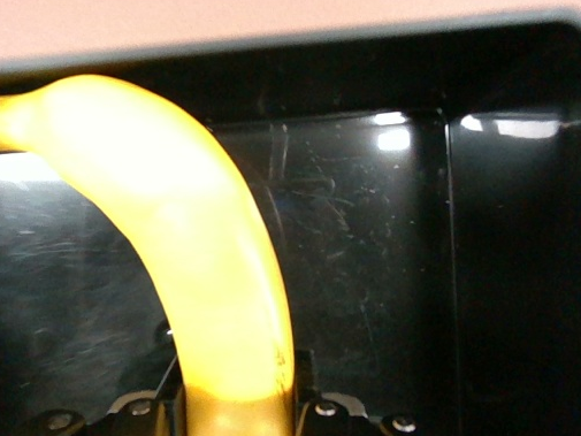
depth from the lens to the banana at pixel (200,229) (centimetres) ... 11.9
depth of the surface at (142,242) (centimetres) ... 12.1
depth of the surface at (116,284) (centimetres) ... 23.0
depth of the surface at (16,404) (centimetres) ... 23.5
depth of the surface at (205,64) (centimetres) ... 14.5
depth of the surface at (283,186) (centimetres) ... 22.5
